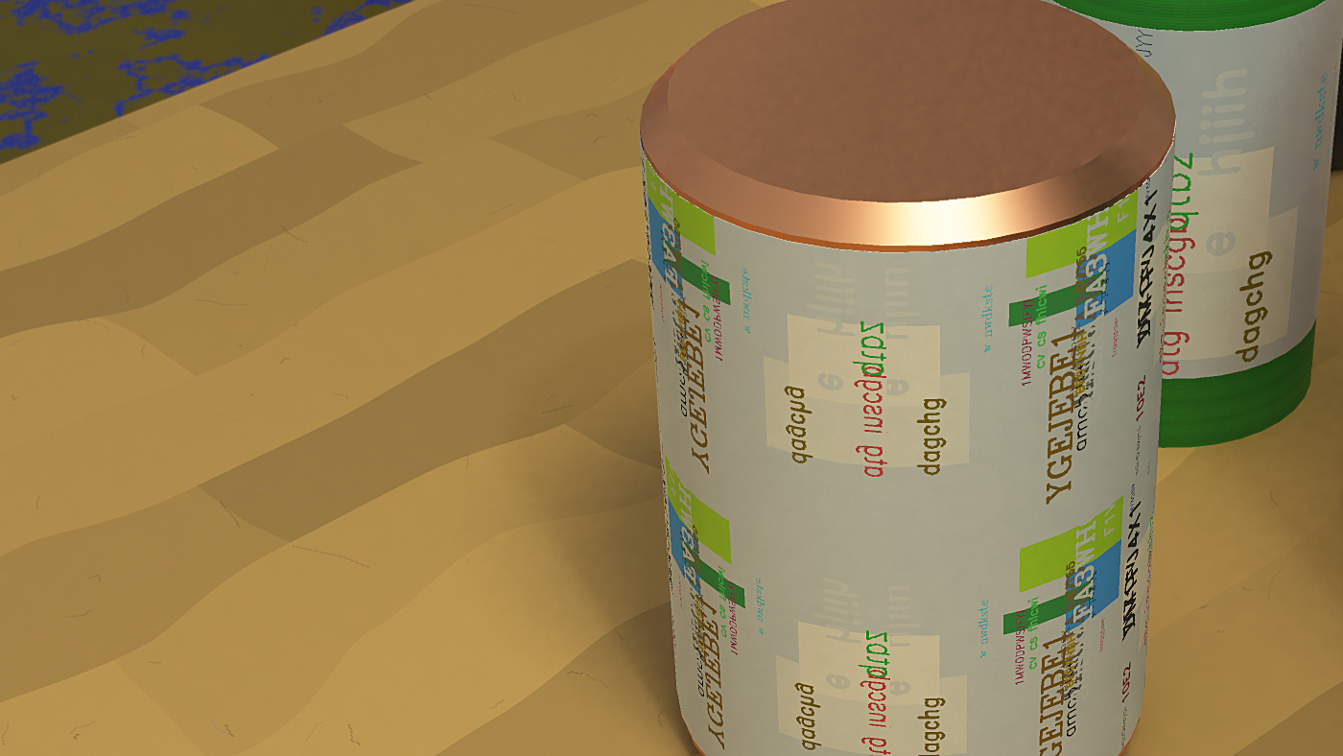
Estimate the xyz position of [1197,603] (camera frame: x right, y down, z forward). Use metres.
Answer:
(0.088, 0.038, 0.447)

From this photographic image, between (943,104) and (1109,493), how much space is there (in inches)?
2.36

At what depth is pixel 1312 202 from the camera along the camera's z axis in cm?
46.9

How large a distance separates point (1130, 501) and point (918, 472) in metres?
0.039

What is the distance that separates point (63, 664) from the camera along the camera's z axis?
17.71 inches

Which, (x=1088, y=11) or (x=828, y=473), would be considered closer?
(x=828, y=473)

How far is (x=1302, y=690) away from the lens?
1.402 ft

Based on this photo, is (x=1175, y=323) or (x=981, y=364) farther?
(x=1175, y=323)

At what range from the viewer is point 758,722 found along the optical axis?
0.397 m

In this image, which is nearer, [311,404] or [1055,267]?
[1055,267]

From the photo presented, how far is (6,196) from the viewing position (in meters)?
0.589

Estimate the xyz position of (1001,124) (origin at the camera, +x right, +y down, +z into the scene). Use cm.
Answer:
(4.4, -3.4, 36.0)

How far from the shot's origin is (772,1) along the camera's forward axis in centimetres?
65.1

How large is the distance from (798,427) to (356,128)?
26.8 cm

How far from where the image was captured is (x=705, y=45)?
38.4 cm

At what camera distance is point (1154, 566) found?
0.456 meters

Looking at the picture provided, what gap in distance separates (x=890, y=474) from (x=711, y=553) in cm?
3.7

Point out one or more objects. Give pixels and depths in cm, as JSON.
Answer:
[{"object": "can", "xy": [908, 376], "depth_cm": 35.3}]
